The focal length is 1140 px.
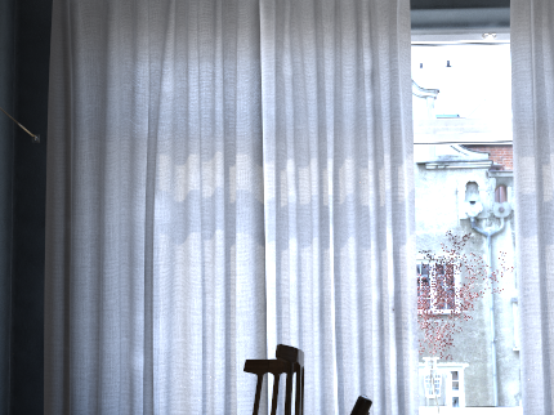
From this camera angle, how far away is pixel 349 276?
488 cm

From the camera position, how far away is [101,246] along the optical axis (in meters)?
4.97

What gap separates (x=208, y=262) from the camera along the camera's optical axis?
16.2 ft

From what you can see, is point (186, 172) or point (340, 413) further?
point (186, 172)

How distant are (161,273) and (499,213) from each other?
1593mm

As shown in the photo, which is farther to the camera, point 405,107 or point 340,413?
point 405,107

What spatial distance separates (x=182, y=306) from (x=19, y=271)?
2.62 ft

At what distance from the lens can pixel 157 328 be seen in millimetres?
4919

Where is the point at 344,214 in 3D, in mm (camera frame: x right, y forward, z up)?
(291, 4921, -32)

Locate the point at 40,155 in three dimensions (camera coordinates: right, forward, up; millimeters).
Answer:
(-1068, 5259, 231)

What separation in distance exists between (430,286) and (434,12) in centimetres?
132

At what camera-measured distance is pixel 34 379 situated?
5.04 metres

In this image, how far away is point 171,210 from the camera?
16.4 ft

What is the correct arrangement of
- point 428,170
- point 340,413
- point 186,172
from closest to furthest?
point 340,413, point 186,172, point 428,170

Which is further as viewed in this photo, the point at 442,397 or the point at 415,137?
the point at 415,137

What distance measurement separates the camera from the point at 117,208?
198 inches

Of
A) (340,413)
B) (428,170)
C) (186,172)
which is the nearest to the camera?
(340,413)

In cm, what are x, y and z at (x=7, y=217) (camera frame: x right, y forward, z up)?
(-119, 513, -5)

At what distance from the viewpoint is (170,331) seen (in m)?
4.88

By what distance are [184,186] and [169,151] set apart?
183 millimetres

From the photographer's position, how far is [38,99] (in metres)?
5.31

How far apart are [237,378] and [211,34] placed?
5.01ft

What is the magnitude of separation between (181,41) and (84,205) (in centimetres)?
84
